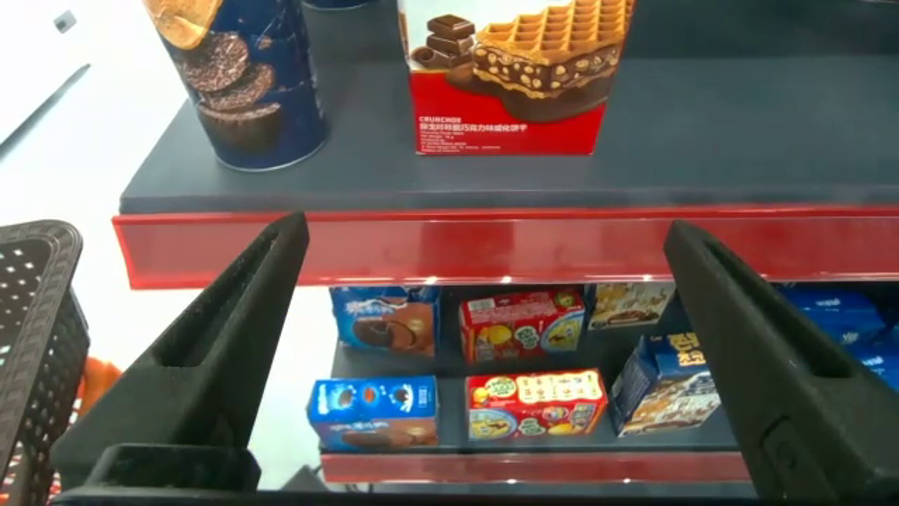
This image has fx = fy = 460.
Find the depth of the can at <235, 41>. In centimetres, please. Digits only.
20.3

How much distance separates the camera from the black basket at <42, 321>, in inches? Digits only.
10.4

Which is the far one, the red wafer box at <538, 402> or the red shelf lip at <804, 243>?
red wafer box

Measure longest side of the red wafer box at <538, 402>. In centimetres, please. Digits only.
15.1

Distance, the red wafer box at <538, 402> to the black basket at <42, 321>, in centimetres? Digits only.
42.6

